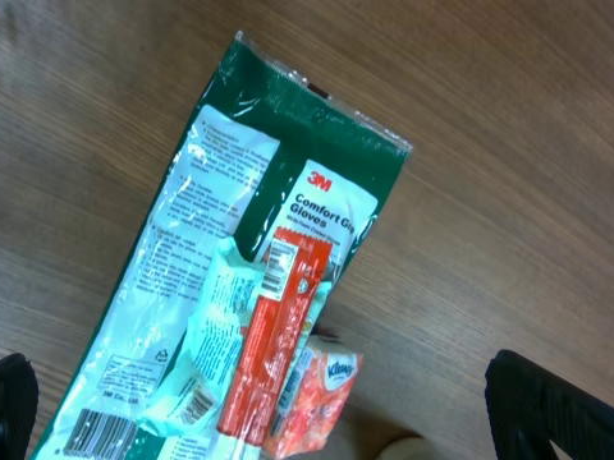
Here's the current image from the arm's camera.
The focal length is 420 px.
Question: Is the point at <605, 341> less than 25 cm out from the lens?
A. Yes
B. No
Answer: B.

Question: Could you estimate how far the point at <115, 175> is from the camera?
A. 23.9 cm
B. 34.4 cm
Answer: A.

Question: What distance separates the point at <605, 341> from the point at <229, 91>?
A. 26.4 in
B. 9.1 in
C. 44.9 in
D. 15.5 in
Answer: D.

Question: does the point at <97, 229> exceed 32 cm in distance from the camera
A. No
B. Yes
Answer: A.

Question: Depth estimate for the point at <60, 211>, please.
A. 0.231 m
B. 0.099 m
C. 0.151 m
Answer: A.

